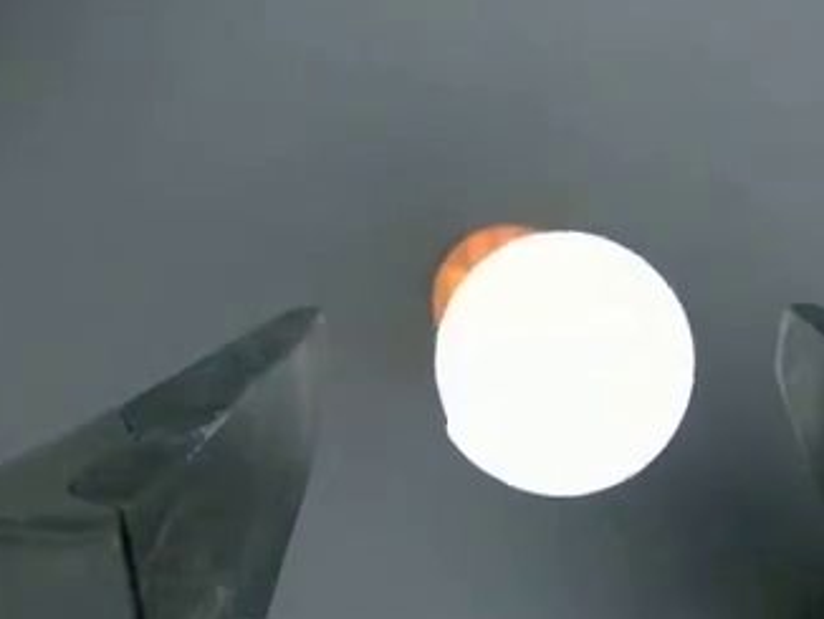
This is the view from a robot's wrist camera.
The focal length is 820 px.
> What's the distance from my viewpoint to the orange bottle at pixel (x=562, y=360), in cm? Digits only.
13.7
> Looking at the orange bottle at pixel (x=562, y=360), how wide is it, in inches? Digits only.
1.7
